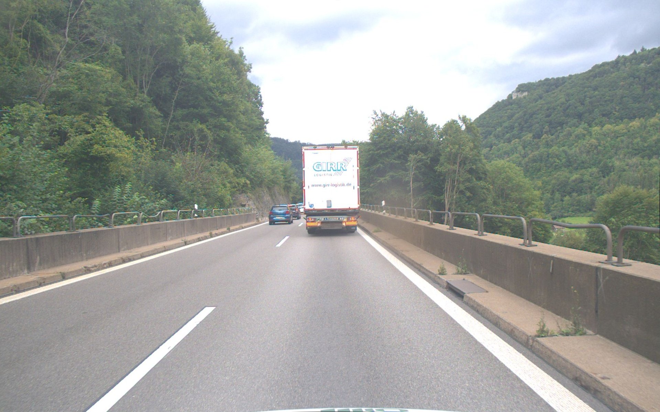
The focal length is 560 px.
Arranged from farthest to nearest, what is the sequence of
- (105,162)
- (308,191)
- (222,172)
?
1. (222,172)
2. (105,162)
3. (308,191)

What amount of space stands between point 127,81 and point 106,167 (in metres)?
11.5

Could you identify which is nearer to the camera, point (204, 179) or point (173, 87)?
point (204, 179)

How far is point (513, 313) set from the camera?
22.8 ft

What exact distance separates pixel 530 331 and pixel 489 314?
133 cm

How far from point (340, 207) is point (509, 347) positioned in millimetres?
18682

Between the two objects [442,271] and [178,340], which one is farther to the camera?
[442,271]

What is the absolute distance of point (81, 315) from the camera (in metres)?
7.62

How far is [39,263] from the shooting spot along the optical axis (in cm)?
1163

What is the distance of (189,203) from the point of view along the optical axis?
130ft

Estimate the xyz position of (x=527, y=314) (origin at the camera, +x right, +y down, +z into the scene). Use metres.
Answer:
(2.40, 1.33, 6.91)

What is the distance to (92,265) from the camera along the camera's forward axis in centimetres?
1281

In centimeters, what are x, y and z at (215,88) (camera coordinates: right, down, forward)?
(-1217, -1106, 5632)

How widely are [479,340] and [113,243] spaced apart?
494 inches

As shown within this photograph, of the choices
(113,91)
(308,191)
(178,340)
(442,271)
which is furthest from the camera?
(113,91)

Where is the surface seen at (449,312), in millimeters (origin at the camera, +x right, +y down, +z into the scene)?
(1594, 1469, 7754)

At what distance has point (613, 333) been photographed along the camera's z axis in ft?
18.4

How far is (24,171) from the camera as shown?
1584 centimetres

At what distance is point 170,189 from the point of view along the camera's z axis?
122 feet

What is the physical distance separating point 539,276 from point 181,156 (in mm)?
43294

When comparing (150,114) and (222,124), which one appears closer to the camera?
(150,114)

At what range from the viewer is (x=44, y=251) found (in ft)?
39.4

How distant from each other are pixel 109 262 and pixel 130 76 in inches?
1440
